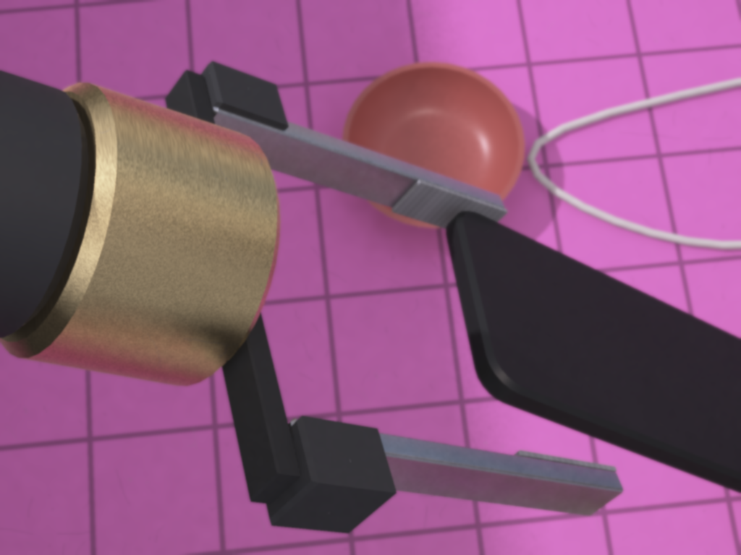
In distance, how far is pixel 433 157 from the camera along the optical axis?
611mm

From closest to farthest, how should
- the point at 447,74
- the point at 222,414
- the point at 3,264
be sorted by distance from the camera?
the point at 3,264, the point at 222,414, the point at 447,74

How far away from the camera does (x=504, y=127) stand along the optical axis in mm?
604

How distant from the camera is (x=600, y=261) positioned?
599 mm

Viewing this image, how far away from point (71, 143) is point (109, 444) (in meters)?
0.356

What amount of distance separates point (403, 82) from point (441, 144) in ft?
0.121

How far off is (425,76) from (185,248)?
1.275 ft

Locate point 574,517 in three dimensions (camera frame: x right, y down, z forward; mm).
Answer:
(95, 112, 557)

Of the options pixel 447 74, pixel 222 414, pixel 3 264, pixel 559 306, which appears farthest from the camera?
pixel 447 74

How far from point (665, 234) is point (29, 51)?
0.343 metres

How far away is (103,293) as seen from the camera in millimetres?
234

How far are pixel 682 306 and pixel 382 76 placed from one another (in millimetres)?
188

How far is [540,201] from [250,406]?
37.9 centimetres

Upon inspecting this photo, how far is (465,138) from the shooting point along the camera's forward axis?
615 mm

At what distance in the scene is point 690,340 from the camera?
395mm

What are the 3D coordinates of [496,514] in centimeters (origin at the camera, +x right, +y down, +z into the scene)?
(5.9, 11.0, 55.7)

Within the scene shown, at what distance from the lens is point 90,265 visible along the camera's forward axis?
231 millimetres

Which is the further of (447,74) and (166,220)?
(447,74)

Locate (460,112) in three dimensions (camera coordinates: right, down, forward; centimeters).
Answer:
(4.6, -8.5, 61.7)

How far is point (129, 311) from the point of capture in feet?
0.783

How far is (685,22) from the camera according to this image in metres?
0.643

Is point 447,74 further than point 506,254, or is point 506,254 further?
point 447,74
